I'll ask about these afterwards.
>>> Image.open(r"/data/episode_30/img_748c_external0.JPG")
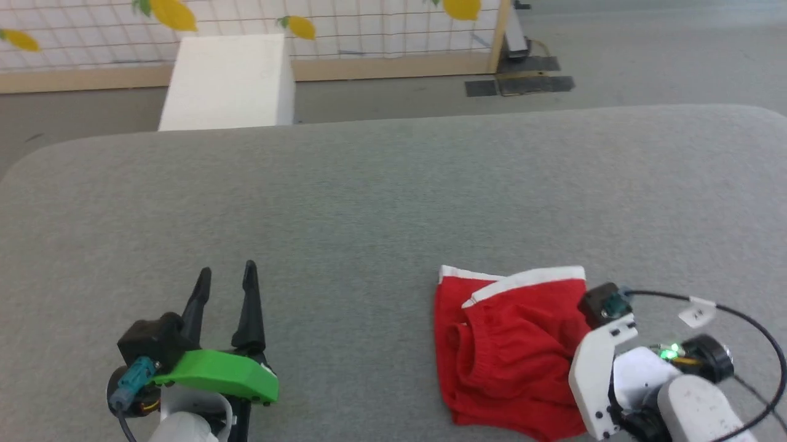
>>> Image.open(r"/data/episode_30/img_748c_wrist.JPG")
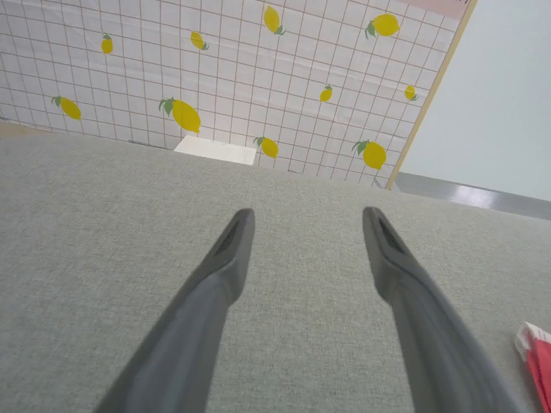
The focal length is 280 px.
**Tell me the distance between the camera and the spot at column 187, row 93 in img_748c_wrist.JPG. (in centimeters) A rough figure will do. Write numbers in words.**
eighty-one centimetres

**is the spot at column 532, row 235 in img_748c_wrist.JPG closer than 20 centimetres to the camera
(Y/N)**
N

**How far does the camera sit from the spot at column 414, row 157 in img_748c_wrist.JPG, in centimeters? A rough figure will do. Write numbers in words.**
one hundred seven centimetres

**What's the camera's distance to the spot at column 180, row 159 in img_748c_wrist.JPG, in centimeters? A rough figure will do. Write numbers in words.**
thirty-eight centimetres

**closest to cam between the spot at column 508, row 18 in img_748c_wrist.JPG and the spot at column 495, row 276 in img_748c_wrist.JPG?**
the spot at column 495, row 276 in img_748c_wrist.JPG

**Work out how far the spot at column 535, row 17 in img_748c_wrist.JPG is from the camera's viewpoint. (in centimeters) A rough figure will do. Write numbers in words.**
seventy-six centimetres

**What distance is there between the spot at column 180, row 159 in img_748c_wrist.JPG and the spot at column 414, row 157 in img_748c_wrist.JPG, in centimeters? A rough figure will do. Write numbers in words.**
ninety-seven centimetres

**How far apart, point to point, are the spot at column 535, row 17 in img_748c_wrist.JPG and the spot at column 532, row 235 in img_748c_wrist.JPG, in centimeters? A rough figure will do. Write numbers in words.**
eighty-five centimetres

